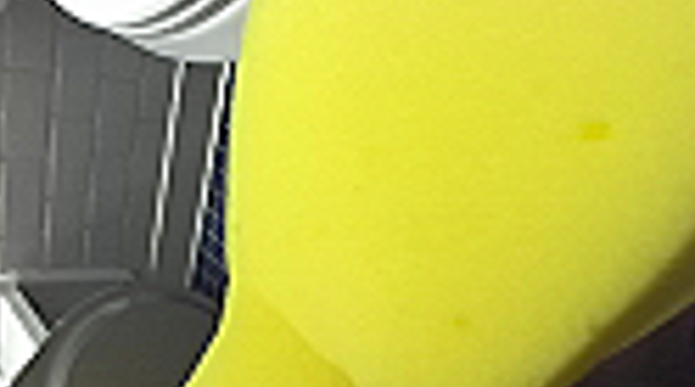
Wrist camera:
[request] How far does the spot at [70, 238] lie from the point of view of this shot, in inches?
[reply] 36.9 inches.
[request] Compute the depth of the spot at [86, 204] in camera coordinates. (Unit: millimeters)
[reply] 942 millimeters.
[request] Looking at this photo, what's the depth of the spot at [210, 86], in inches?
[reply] 41.6 inches.
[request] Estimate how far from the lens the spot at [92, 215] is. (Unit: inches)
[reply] 37.7 inches.
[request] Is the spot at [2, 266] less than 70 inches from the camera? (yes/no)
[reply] Yes.
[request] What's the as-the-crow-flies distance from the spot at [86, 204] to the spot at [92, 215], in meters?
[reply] 0.028 meters.
